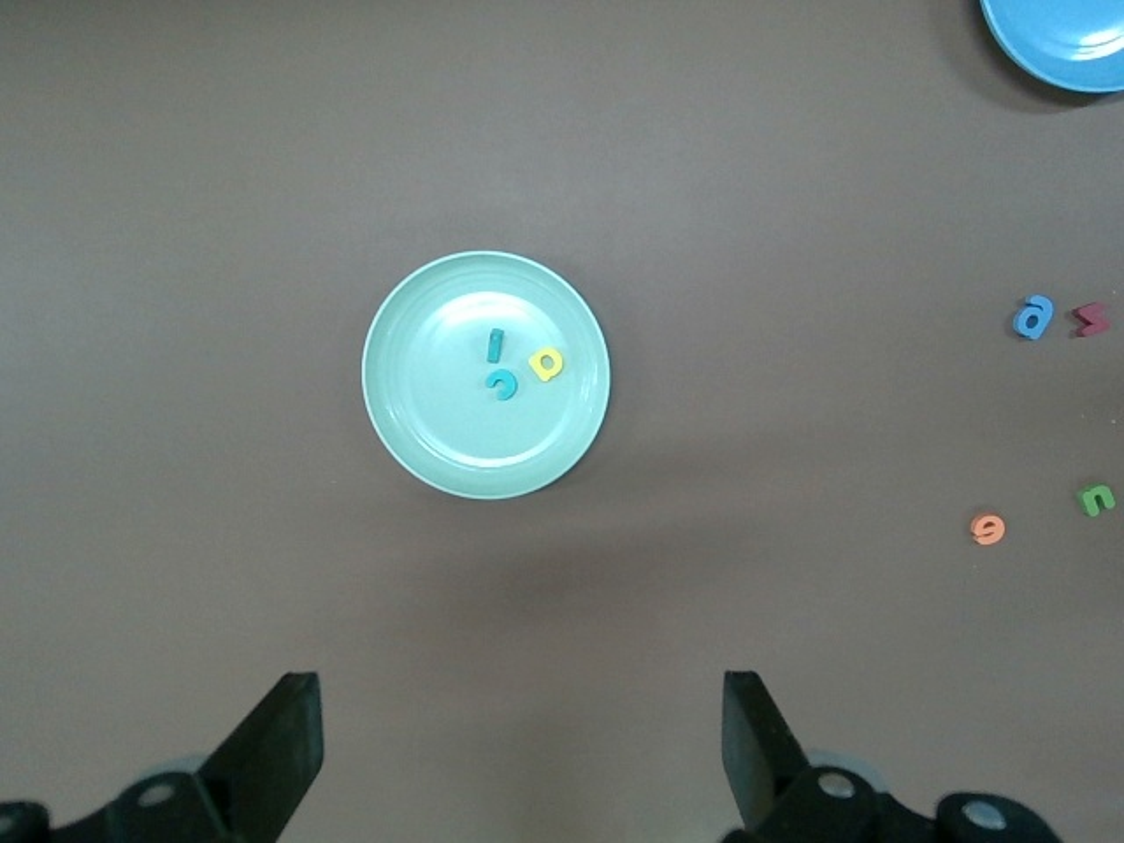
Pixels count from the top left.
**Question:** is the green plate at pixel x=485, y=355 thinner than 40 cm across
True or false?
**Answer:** True

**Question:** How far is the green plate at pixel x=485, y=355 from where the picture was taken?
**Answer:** Approx. 55.7 cm

